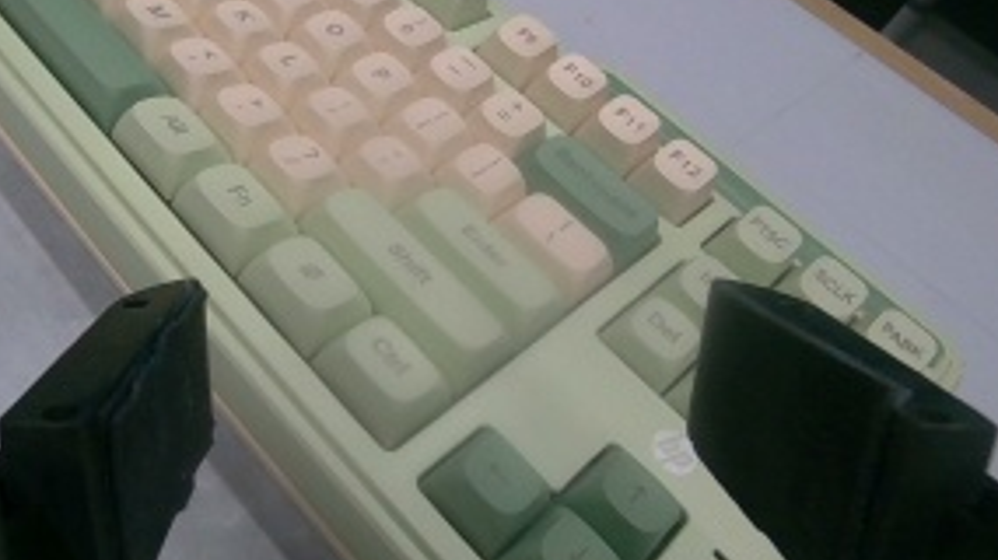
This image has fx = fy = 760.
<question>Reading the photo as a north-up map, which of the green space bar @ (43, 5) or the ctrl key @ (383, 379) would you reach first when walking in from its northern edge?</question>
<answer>The green space bar.</answer>
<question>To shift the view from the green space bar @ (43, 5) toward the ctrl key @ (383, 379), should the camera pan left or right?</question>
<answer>Right.</answer>
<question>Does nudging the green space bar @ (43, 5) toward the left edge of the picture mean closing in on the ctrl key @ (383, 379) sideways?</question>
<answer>No.</answer>
